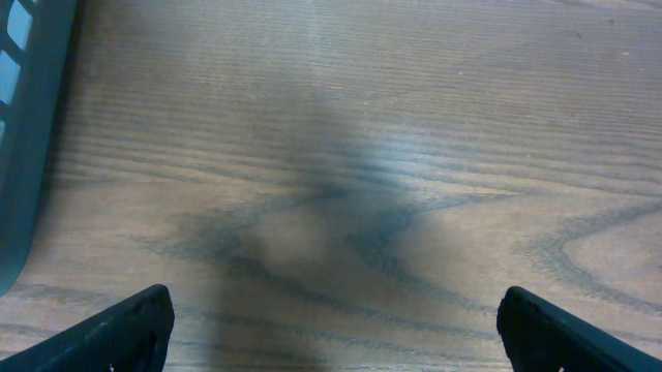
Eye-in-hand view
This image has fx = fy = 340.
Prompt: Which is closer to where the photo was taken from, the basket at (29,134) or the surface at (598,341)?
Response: The surface at (598,341)

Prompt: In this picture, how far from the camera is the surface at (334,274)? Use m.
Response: 0.192 meters

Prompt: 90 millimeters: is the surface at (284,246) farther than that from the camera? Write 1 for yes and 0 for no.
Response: 1

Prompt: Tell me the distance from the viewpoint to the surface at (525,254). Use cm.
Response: 20.3 centimeters

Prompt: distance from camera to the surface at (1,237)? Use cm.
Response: 16.9 centimeters

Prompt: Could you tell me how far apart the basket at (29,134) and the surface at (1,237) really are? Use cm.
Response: 6.1 centimeters

